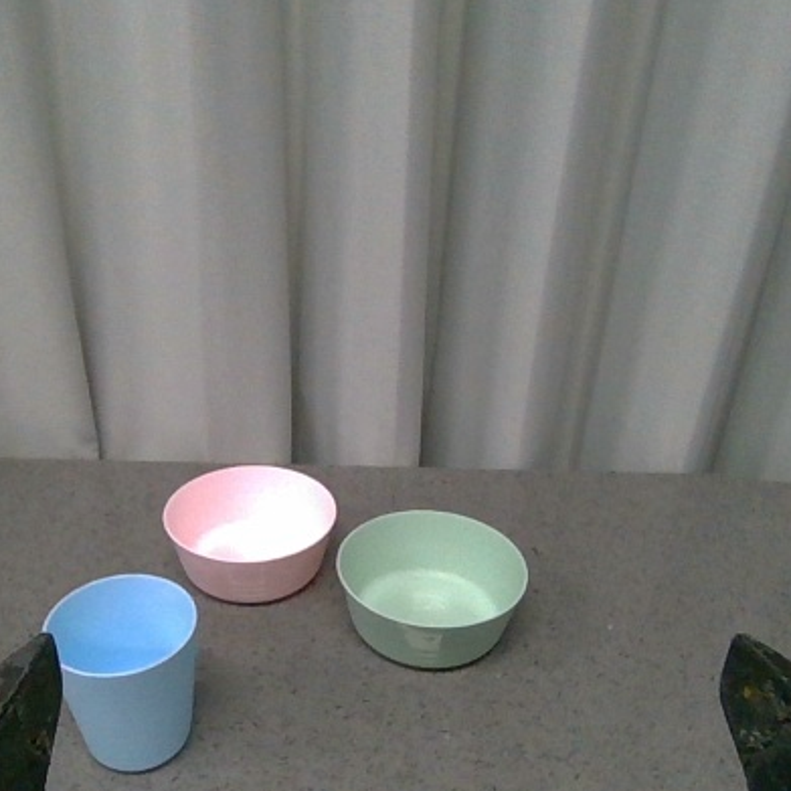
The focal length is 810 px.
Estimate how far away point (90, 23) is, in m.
0.54
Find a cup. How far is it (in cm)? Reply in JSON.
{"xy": [126, 628], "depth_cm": 44.7}
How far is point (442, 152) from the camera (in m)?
0.60
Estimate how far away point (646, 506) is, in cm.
65.2
